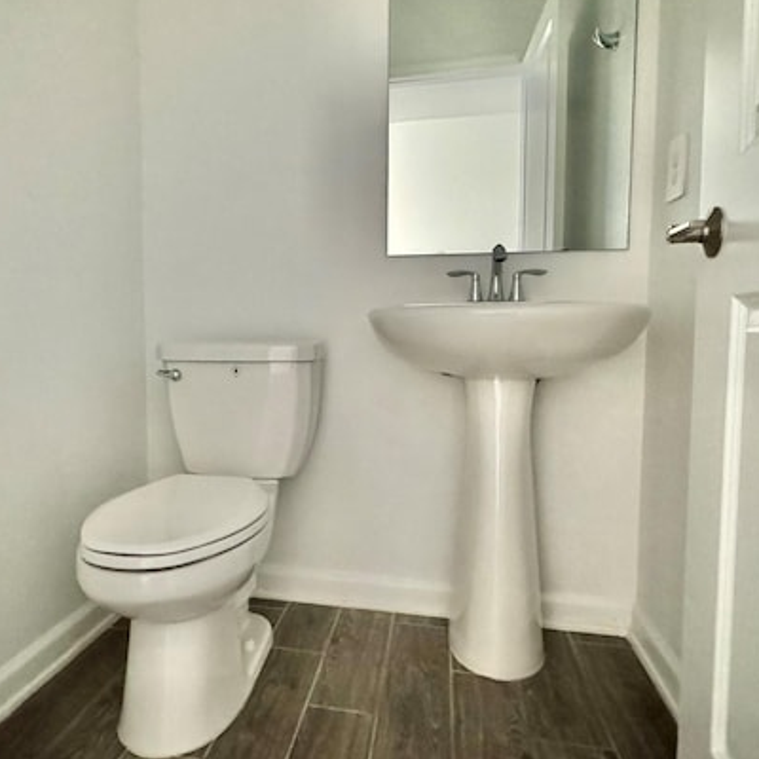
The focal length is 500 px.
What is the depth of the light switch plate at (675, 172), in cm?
109.8
